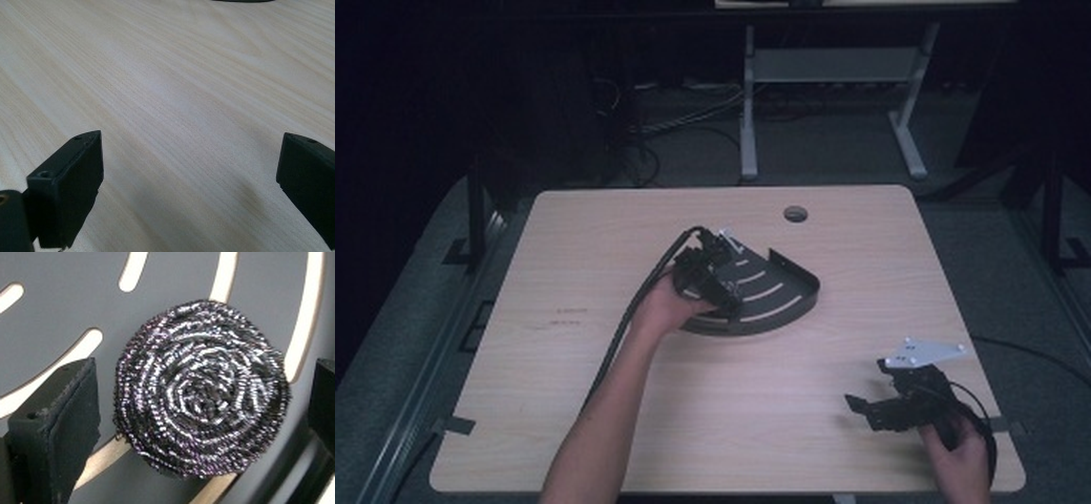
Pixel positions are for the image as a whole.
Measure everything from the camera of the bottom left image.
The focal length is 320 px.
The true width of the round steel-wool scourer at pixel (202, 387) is 2.2 inches.
